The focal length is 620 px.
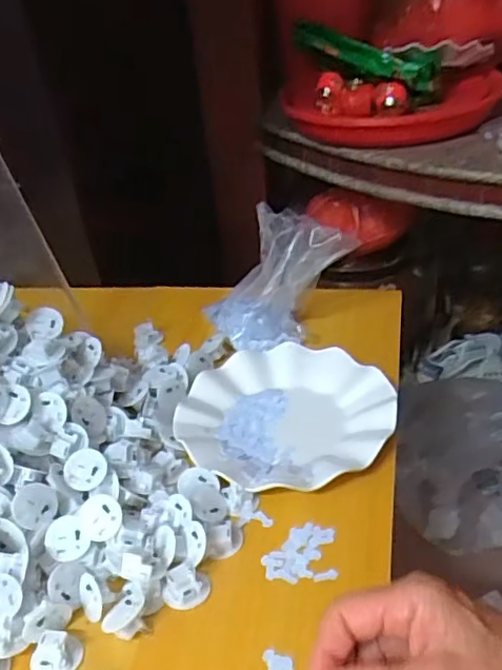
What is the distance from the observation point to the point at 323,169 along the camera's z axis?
3.419 feet

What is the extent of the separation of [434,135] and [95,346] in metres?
0.64

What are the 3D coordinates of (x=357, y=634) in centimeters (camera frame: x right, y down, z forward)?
(5.2, 14.8, 28.4)

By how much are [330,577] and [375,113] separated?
78.1 cm

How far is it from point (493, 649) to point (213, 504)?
247mm

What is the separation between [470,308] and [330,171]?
54.5cm

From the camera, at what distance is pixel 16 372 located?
1.712 ft

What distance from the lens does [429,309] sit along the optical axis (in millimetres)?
1358

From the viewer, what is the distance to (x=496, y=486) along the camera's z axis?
1.09 meters

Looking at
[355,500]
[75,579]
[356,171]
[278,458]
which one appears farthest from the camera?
[356,171]

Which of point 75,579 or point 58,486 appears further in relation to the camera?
point 58,486

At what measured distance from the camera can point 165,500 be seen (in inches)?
17.95

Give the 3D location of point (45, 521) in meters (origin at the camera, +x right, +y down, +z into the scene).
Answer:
(-0.149, 0.137, 0.433)

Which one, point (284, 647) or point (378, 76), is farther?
point (378, 76)

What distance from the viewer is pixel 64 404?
49.6 cm

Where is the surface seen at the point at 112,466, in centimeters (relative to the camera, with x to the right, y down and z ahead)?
(-11.0, 10.6, 47.9)

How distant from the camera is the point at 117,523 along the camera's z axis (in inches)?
16.80

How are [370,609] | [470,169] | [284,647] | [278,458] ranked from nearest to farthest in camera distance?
[370,609] < [284,647] < [278,458] < [470,169]

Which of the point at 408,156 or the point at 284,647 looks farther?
the point at 408,156

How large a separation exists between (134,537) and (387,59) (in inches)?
34.41

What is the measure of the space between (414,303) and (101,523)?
1.02 m

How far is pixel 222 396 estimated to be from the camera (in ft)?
1.86

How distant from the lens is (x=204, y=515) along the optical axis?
447 millimetres
